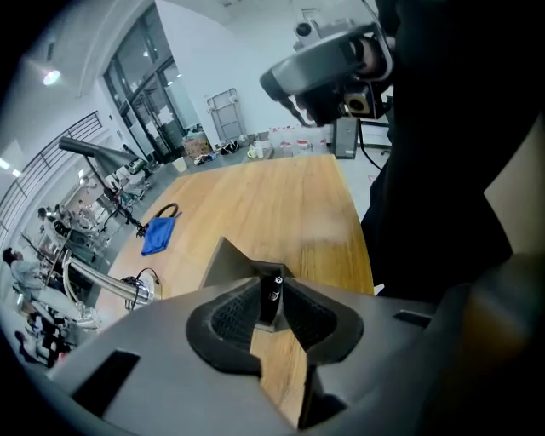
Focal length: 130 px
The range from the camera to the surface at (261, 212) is 37.5 cm.
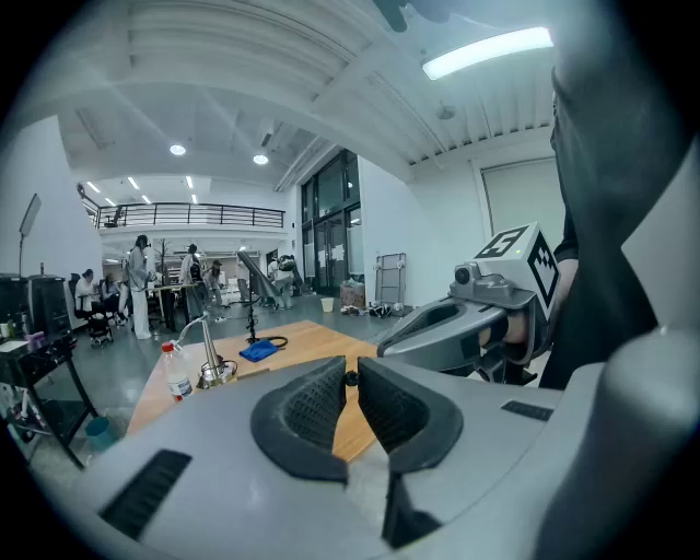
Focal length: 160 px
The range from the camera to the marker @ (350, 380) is 10.1 cm.
